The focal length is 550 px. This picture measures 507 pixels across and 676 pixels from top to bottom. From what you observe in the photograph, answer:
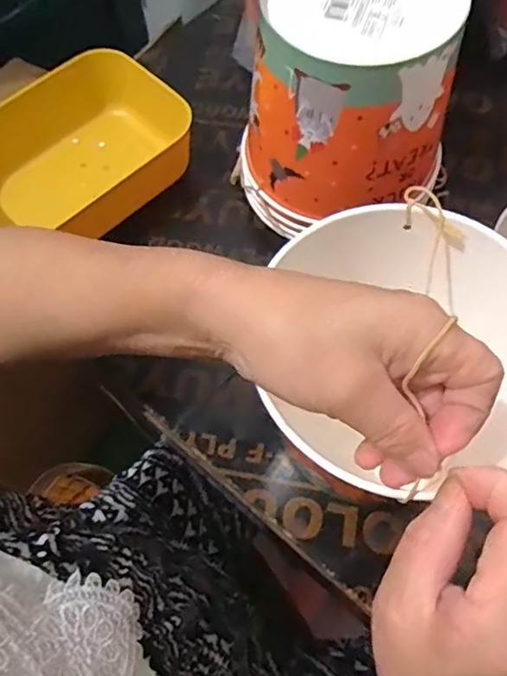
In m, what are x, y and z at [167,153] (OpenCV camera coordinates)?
(-0.071, -0.153, 0.459)

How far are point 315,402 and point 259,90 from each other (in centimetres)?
27.0

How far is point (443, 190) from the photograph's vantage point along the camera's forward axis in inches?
19.02

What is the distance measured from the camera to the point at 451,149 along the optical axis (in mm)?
519

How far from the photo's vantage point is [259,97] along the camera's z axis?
0.403 meters

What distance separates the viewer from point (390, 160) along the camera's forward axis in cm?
39.4

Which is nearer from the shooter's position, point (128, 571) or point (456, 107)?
point (128, 571)

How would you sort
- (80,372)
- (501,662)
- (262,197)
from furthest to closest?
(80,372) > (262,197) > (501,662)

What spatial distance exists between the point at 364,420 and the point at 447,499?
0.050m

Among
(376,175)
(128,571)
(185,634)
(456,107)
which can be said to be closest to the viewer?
(128,571)

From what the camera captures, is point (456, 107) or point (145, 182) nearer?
point (145, 182)

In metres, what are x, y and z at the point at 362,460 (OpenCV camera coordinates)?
(0.051, 0.058, 0.261)

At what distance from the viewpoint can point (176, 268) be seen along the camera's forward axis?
251 millimetres

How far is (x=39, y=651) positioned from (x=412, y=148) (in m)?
0.373

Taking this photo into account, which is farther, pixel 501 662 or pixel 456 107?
pixel 456 107

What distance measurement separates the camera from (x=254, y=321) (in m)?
0.221

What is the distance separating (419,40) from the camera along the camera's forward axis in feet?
1.130

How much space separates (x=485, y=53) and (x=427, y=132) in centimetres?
25.6

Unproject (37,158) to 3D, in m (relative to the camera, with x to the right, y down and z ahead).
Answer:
(-0.204, -0.170, 0.521)

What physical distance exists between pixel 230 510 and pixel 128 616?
32.6 centimetres

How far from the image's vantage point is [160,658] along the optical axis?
29.2cm

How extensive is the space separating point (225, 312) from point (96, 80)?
0.396m

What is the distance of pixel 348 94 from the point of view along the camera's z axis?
344 millimetres
